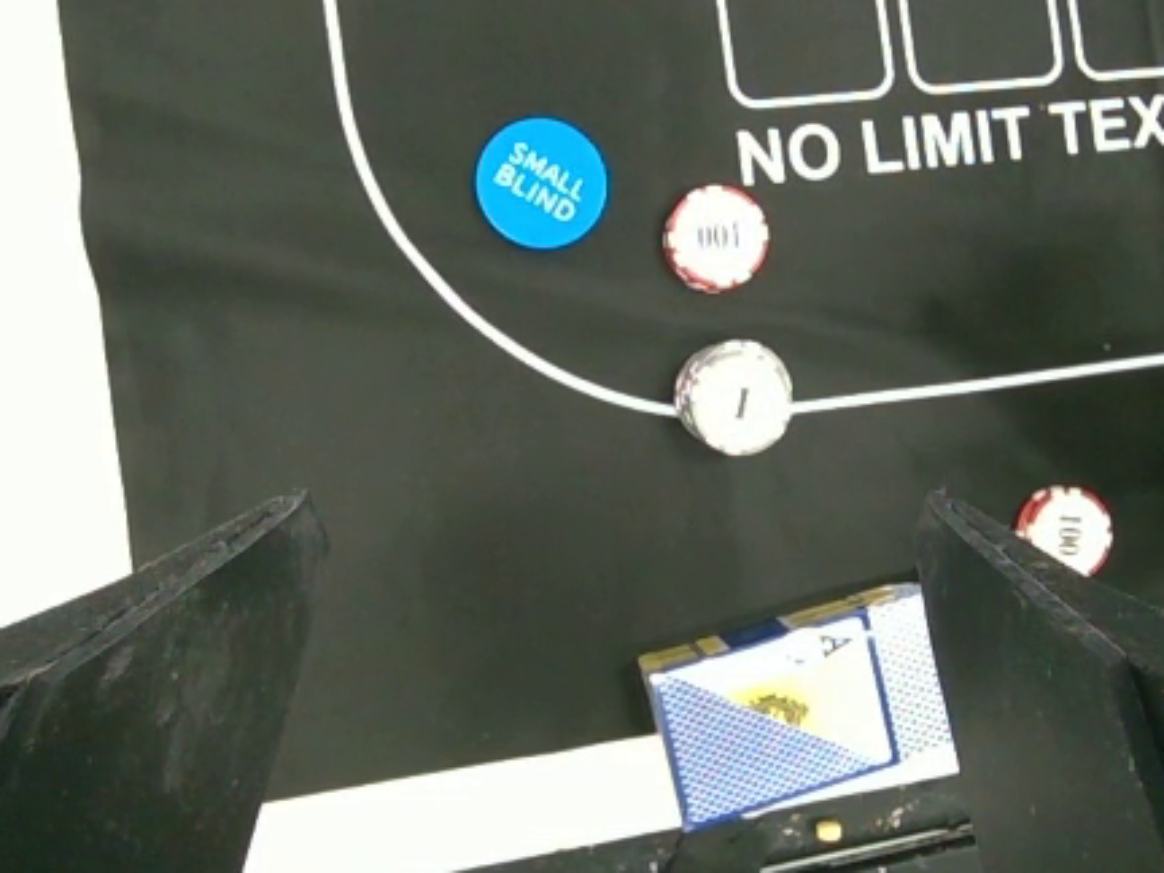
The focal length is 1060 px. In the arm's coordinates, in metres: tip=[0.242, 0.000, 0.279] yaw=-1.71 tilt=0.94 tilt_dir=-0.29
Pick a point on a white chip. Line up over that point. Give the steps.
White chip: pixel (736, 386)
Where the gripper would land: (510, 477)
Error right in the picture ≈ 0.084 m
Error up in the picture ≈ 0.034 m
Picture right, in the arm's axes = (cos(yaw), sin(yaw)) = (cos(-1.71), sin(-1.71)) = (-0.139, -0.990)
Picture up, in the arm's axes = (-sin(yaw), cos(yaw)) = (0.990, -0.139)
Move = error right × picture right + error up × picture up = 0.084 × (-0.139, -0.990) + 0.034 × (0.990, -0.139) = (0.022, -0.088) m
Goal = tip + move = (0.242, 0.000) + (0.022, -0.088) = (0.264, -0.088) m
Length of the move = √(0.022² + (-0.088)²) = 0.091 m
Already lined up (within 0.02 m)? 0.091 ≥ 0.02, so no
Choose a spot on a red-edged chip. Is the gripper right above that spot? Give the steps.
Red-edged chip: pixel (1065, 521)
Where the gripper would land: (510, 477)
Error right in the picture ≈ 0.233 m
Error up in the picture ≈ -0.021 m
Picture right, in the arm's axes = (cos(yaw), sin(yaw)) = (cos(-1.71), sin(-1.71)) = (-0.139, -0.990)
Picture up, in the arm's axes = (-sin(yaw), cos(yaw)) = (0.990, -0.139)
Move = error right × picture right + error up × picture up = 0.233 × (-0.139, -0.990) + (-0.021) × (0.990, -0.139) = (-0.053, -0.228) m
Goal = tip + move = (0.242, 0.000) + (-0.053, -0.228) = (0.189, -0.228) m
Length of the move = √((-0.053)² + (-0.228)²) = 0.234 m
Lined up (within 0.02 m)? 0.234 ≥ 0.02, so no
